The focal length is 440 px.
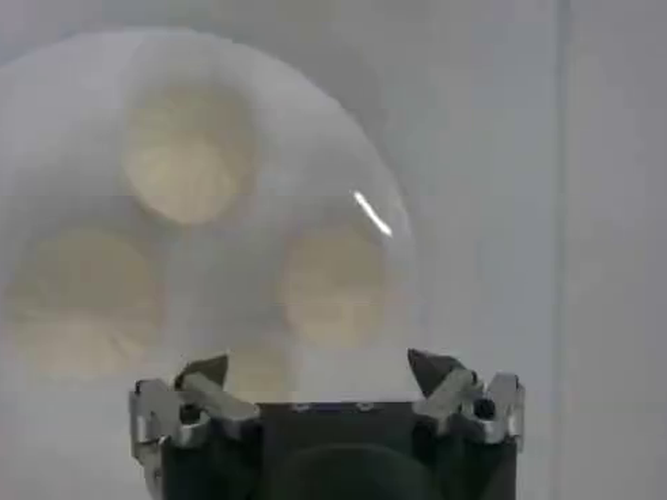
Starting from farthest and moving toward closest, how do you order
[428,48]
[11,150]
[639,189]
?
1. [639,189]
2. [428,48]
3. [11,150]

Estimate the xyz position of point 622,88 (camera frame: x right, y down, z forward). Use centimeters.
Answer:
(29.7, -16.5, 47.7)

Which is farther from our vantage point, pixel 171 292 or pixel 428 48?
pixel 428 48

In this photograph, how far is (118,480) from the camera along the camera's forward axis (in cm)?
23.8

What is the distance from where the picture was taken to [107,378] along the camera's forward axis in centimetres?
24.0

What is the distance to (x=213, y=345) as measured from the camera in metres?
0.270

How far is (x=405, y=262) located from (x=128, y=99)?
8.23 inches

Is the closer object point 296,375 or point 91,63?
point 91,63

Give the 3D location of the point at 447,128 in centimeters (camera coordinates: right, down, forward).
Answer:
(9.3, -10.0, 37.3)

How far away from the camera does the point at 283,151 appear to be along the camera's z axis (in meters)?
0.289

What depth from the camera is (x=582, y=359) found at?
0.433m

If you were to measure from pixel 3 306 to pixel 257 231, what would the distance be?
14.7 cm

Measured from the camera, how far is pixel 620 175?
0.468 m

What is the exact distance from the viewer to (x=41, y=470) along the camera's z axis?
219 millimetres

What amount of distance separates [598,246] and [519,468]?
22.2 cm

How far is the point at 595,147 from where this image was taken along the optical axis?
0.452m

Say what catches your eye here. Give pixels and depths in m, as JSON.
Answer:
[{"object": "steamed baozi", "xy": [186, 156], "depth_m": 0.262}]

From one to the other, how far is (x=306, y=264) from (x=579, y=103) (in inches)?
13.00
